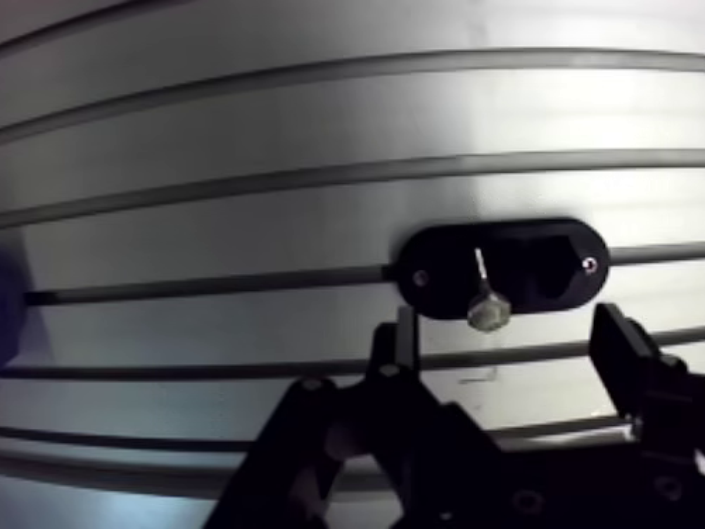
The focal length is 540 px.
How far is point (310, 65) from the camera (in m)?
0.24
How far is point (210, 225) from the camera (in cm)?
25.7
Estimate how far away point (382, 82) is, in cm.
23.8
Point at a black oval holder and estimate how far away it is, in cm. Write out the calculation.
Location: (552, 268)
Endpoints: (390, 276), (609, 261)
Span in the image = √((609 - 390)² + (276 - 261)²) = 220 px
Real span ≈ 10.7 cm
Distance from the camera = focal length × real span / span in the image = 540 × 10.7 / 220 = 26.3 cm
